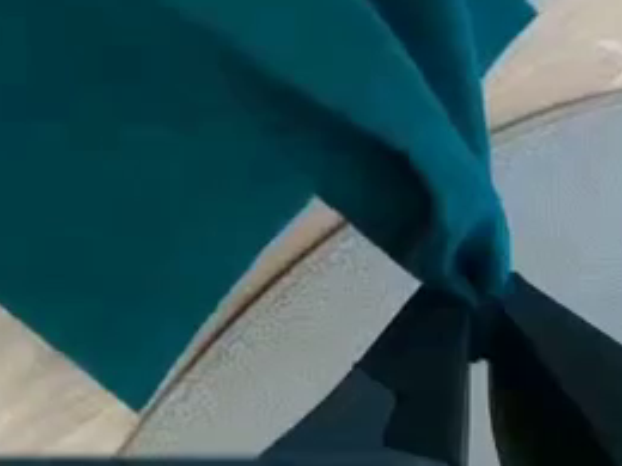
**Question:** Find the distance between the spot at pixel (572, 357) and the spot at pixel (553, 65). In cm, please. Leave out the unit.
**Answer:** 12

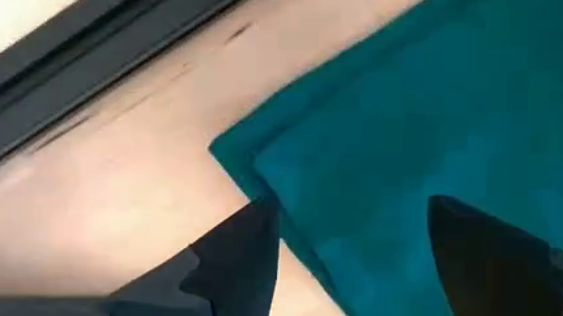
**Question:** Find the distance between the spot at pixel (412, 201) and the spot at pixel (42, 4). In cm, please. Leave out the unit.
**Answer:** 12

